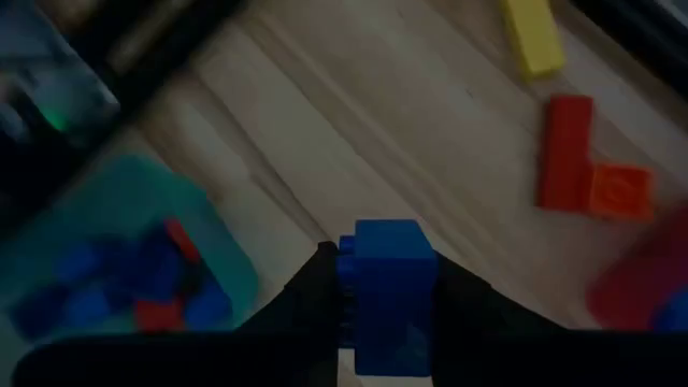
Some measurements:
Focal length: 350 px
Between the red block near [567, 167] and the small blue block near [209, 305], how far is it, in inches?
9.8

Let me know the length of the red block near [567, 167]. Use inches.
3.0

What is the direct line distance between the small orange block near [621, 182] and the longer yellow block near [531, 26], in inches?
4.6

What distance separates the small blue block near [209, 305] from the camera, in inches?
8.7

